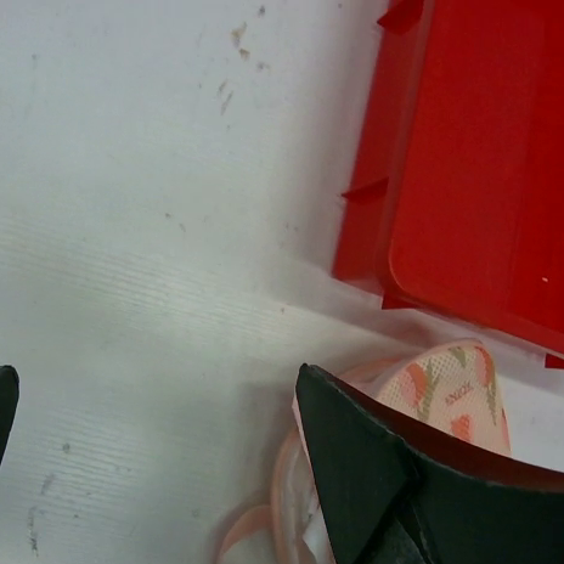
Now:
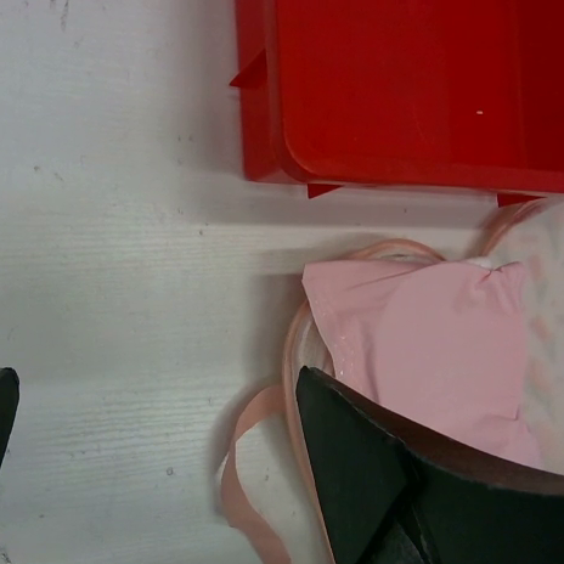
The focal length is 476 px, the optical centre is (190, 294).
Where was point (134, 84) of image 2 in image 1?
[263, 172]
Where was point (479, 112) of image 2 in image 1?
[544, 279]
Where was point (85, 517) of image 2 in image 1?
[111, 530]
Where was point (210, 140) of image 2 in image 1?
[311, 235]
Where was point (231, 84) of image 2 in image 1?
[342, 195]
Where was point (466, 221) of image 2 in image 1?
[513, 372]
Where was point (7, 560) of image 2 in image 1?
[34, 547]
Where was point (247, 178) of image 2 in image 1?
[333, 275]
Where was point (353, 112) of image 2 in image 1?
[434, 246]
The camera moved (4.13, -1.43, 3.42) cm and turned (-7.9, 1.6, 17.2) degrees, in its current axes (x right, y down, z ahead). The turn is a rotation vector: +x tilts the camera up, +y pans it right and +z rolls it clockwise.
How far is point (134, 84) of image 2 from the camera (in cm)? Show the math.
In image 1: (263, 172)
Lens distortion: small
Corrected for the turn = (263, 172) rotated by (7.9, -1.6, -17.2) degrees = (202, 85)
Parallax in x = 202 - 134 = 68 px
Pixels from centre = 202 - 190 = 12 px
Depth = (focal length × move right - pixels from centre × move ahead) / parallax = (476 × 4.13 - 12 × 3.42) / 68 = (1965.88 - 41.04) / 68 = 1924.84 / 68 = 28.3 cm
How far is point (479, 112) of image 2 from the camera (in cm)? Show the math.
In image 1: (544, 279)
Lens distortion: too large to triangulate
Depth by eye ≈ 37.0 cm
